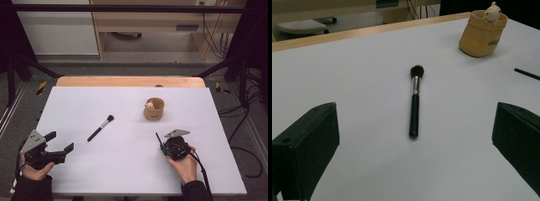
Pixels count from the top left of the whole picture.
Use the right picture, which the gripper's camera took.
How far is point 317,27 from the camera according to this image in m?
1.663

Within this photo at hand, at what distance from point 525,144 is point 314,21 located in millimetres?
2050

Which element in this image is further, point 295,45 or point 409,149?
point 295,45

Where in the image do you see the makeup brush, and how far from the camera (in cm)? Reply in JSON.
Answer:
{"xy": [414, 102], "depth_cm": 25.9}

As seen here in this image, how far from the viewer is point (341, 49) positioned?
0.376 meters

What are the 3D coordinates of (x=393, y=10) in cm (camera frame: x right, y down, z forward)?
(-12.7, -93.5, 186.7)

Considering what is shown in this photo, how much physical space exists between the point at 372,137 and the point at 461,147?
10.8 cm

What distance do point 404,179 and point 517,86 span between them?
0.269m

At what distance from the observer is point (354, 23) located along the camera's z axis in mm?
2019

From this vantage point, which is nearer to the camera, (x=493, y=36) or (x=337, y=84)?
(x=337, y=84)

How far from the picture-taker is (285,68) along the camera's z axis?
0.309 m

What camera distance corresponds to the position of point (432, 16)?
187.2cm

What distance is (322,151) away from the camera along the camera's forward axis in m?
0.078

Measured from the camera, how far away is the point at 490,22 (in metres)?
0.351

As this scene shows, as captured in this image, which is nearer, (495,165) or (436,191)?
(436,191)

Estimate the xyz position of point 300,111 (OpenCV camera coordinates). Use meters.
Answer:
(-0.144, 0.015, 0.239)

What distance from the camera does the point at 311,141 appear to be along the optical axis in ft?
0.224

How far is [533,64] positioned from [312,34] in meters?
1.852
